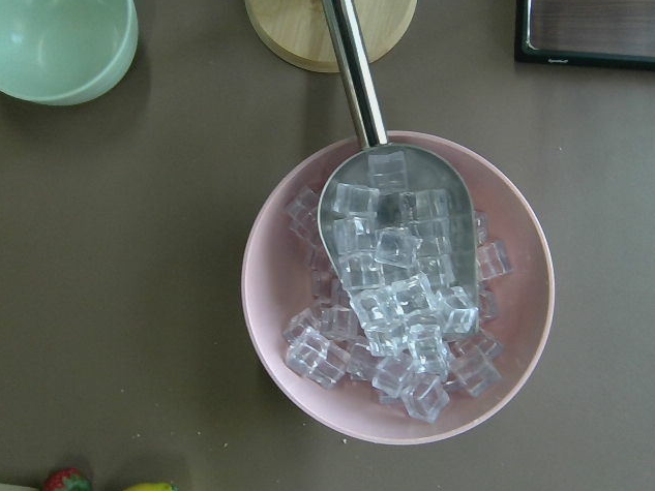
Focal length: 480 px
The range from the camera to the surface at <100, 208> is 16.3 inches.
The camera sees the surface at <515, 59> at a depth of 16.2 inches.
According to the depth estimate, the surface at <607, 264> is 15.7 inches from the camera.
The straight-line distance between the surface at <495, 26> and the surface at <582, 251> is 8.2 inches.
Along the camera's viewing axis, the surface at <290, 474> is 15.5 inches out.
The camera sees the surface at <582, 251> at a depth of 15.7 inches.
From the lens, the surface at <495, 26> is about 16.3 inches away.
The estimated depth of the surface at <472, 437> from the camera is 15.4 inches.
